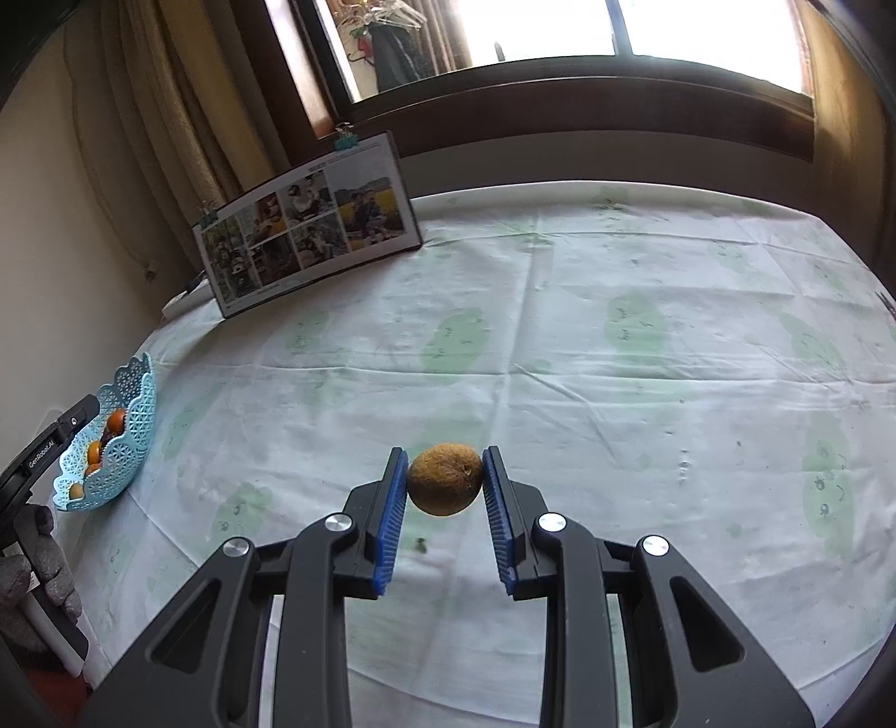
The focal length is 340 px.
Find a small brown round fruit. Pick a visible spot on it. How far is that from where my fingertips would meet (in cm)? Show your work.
Where the fingertips would meet: at (448, 464), depth: about 12.9 cm
Small brown round fruit: at (446, 474), depth: about 11.0 cm
Forward = object depth - fingertip depth = 11.0 - 12.9 = -1.9 cm
Right of the fingertips: about -0.1 cm
Down from the fingertips: about -0.2 cm
Distance = sqrt(forward^2 + right^2 + down^2) = sqrt((-1.9)^2 + (-0.1)^2 + (-0.2)^2) = 1.9 cm
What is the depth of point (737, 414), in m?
0.133
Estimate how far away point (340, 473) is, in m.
0.181
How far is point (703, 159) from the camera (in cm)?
43.3
